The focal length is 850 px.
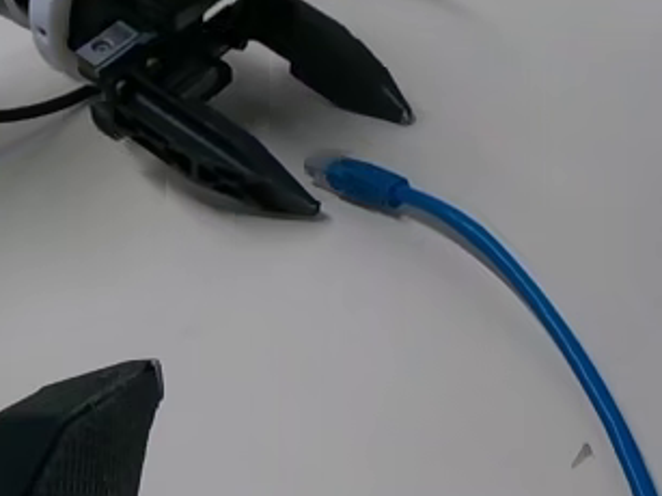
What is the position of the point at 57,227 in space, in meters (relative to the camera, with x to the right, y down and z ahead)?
(-0.102, -0.007, 0.322)

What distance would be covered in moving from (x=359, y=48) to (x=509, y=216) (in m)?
0.089

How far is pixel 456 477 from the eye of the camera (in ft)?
0.658

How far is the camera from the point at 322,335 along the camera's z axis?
0.244m

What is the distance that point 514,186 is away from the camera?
26.4 cm

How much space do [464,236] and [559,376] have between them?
0.175ft

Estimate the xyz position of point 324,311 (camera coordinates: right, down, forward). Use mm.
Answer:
(-2, 19, 251)

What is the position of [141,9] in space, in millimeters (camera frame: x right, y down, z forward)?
(-61, -77, 282)

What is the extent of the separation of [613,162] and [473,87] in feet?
0.223

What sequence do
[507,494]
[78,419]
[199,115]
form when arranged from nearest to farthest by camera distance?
[78,419]
[507,494]
[199,115]

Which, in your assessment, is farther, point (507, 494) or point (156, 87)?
point (156, 87)

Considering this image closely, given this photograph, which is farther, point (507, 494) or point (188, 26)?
point (188, 26)

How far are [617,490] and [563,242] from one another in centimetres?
7.9

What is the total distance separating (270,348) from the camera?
0.808 feet

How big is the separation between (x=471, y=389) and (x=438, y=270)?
44 mm

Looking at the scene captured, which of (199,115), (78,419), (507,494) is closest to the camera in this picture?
(78,419)

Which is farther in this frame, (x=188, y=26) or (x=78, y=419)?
(x=188, y=26)

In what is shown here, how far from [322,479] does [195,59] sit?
159 mm

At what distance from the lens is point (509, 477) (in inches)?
7.73

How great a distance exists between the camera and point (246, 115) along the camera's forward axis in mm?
335

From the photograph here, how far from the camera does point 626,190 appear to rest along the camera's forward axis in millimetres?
249

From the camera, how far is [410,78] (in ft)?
1.055

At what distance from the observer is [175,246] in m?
0.292
